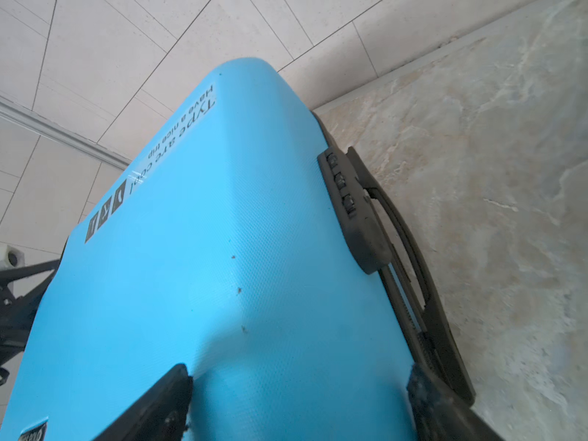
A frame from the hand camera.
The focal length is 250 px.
Has the surface at (x=312, y=67) got more than 200 mm of space between it and the camera?
Yes
Has the surface at (x=324, y=41) got more than 500 mm of space between it and the camera?
No
Has the surface at (x=477, y=253) got more than 100 mm of space between it and the camera?
Yes
Has the surface at (x=515, y=76) got more than 100 mm of space between it and the camera?
Yes
Has the surface at (x=180, y=376) got more than 50 mm of space between it and the camera?
Yes
Has the surface at (x=49, y=107) got more than 330 mm of space between it and the camera?
Yes
Can you tell how far the surface at (x=274, y=252) is from the camera?
About 97 mm
Estimate the distance that separates the surface at (x=180, y=376) and the surface at (x=324, y=41).
About 411 mm
